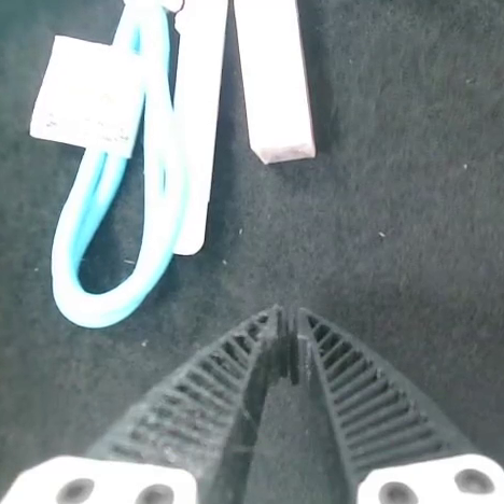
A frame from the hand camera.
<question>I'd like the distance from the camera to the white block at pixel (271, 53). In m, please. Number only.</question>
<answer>0.132</answer>
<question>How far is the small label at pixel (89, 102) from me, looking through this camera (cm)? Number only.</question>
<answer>14.8</answer>
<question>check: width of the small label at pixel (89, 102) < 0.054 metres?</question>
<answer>Yep.</answer>
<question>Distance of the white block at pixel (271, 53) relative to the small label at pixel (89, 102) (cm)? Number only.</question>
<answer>5.9</answer>
